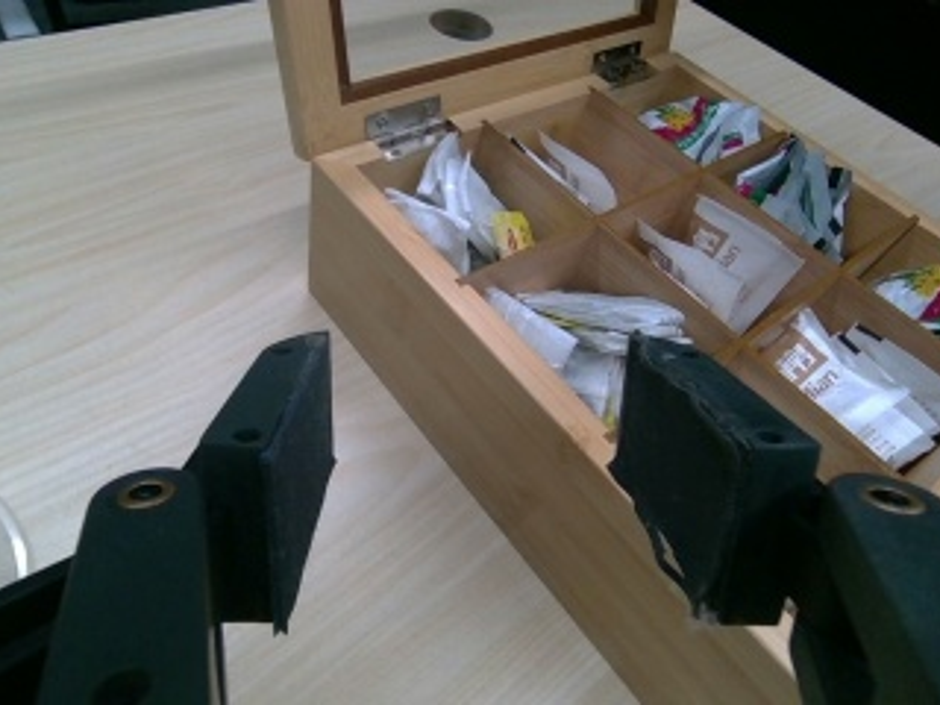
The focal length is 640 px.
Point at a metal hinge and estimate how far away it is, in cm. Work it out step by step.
Location: (406, 127)
Opposite edges: (399, 105), (414, 150)
Size in the image = √((414 − 399)² + (150 − 105)²) = 47 px
True size ≈ 1.9 cm
Depth = focal length × true size / size in the image = 640 × 1.9 / 47 = 25.9 cm
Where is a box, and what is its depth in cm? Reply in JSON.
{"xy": [571, 83], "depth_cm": 30.7}
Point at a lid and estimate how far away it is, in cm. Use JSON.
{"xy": [345, 51], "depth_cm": 23.4}
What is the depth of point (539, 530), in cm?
21.9
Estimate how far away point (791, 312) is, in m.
0.233
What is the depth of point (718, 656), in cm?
17.0
